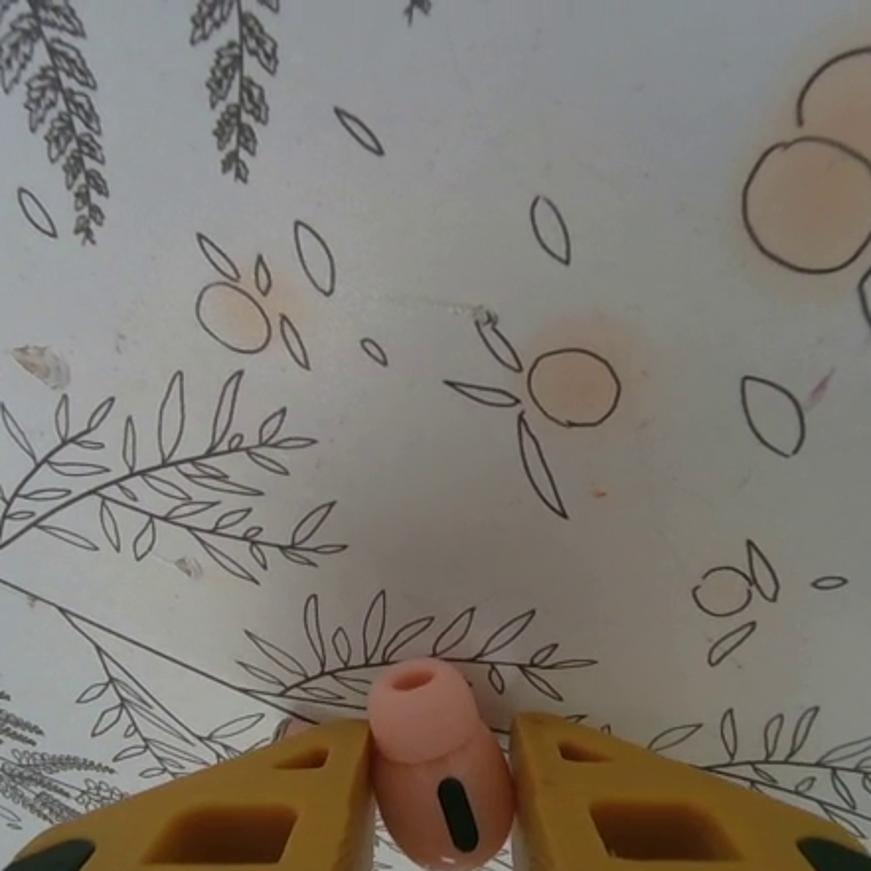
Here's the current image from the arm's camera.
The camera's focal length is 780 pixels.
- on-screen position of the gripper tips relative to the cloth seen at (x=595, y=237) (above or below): Below
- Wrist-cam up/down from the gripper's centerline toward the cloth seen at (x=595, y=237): Up
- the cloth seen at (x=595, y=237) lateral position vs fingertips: Right by 0.013 m
